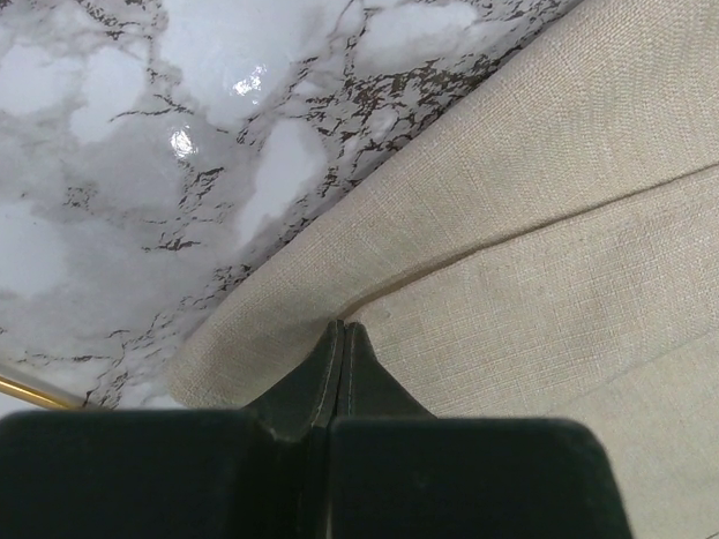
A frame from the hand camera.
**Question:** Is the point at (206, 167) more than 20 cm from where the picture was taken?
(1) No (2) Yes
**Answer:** 1

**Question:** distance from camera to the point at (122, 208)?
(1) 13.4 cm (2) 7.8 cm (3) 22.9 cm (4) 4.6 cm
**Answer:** 1

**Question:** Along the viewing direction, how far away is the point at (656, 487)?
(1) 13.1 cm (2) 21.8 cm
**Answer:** 2

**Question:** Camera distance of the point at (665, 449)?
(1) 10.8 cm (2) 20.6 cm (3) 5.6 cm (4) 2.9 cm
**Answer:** 2

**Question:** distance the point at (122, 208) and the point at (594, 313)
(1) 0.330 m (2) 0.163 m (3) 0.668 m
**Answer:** 2

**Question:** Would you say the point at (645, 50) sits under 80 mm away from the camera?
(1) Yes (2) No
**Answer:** 2

